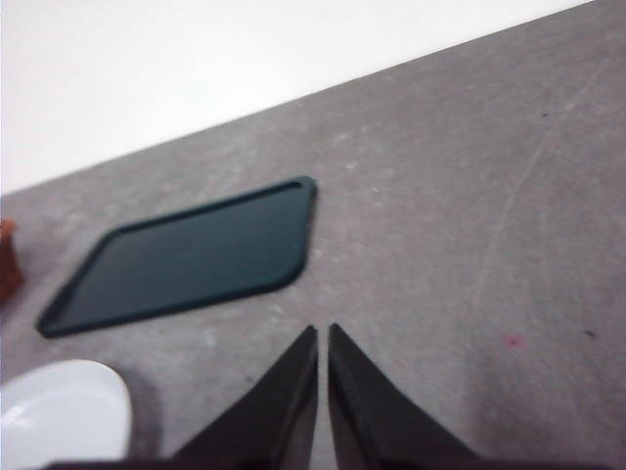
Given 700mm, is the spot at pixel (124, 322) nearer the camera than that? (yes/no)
Yes.
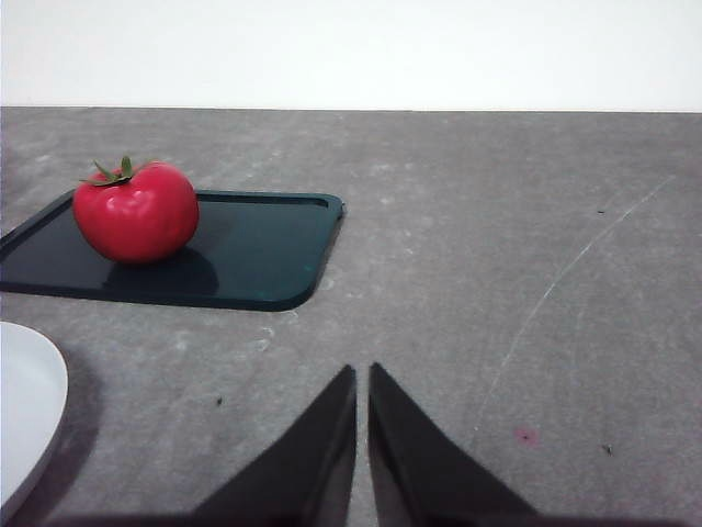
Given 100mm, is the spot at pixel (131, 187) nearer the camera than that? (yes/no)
No.
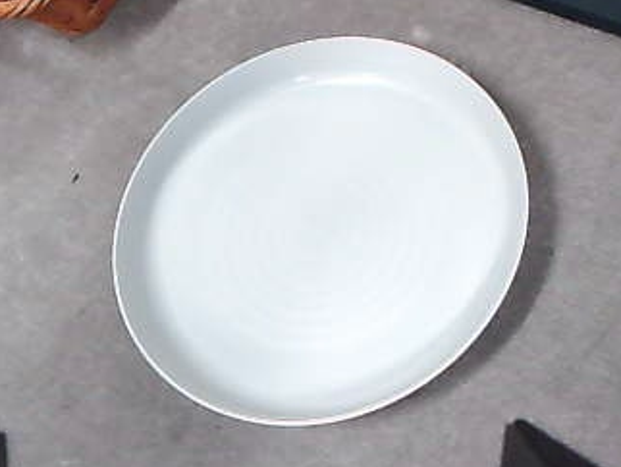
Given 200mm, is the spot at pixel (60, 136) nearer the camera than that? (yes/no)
No.
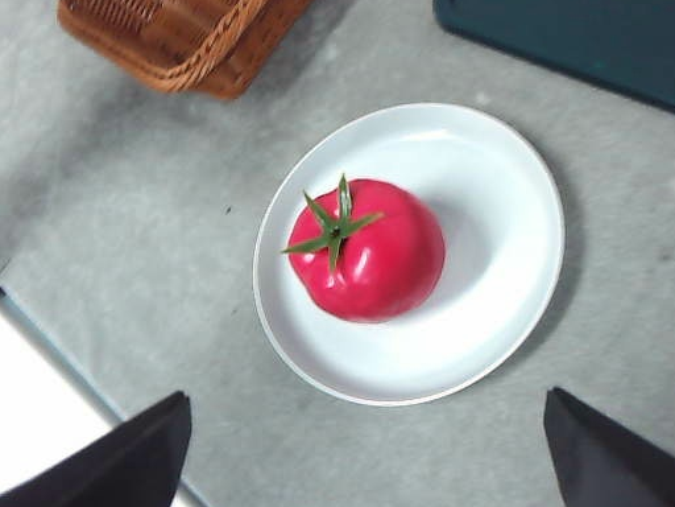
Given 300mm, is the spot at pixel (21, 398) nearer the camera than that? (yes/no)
No.
